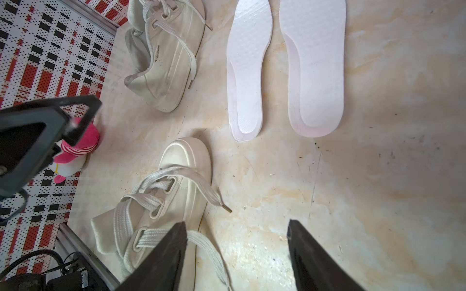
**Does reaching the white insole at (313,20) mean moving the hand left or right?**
I'm going with right.

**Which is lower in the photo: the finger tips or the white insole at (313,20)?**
In the photo, the finger tips appear lower than the white insole at (313,20).

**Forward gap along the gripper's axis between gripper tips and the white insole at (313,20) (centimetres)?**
About 20.3 centimeters along the axis.

